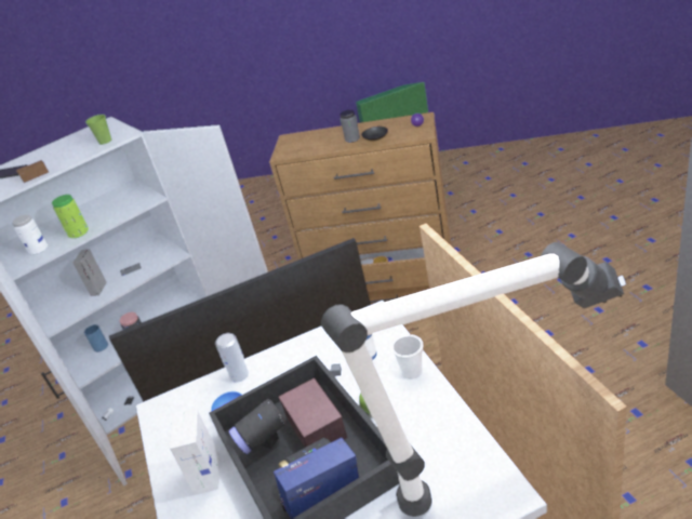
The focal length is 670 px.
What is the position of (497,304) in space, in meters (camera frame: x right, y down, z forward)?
(0.357, 0.106, 1.566)

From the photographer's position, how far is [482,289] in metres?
1.114

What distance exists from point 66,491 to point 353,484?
68.44 inches

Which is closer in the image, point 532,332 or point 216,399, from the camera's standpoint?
point 532,332

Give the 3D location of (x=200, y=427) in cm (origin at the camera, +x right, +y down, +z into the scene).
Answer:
(-32.3, 37.3, 147.7)

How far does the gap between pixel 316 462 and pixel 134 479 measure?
1.521 meters

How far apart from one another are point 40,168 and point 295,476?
61.48 inches

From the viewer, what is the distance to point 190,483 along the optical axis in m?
1.480

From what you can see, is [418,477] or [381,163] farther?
[381,163]

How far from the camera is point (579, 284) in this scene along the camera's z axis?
4.014ft

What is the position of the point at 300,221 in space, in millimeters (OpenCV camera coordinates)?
(-197, -165, 2854)

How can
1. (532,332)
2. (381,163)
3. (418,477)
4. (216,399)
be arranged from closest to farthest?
(418,477) < (532,332) < (216,399) < (381,163)

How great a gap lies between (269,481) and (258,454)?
86 mm

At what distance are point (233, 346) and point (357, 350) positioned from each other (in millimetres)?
705

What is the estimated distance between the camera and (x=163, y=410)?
5.724ft

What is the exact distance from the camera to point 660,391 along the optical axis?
7.989 feet

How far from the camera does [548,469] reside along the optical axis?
1.661m

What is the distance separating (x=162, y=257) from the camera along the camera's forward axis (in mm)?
2798

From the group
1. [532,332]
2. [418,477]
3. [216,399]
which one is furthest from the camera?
[216,399]

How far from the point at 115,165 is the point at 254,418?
164.8 centimetres

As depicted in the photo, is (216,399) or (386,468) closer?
(386,468)

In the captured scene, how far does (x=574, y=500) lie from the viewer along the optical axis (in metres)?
1.581

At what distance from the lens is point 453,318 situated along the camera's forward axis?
1.898 m
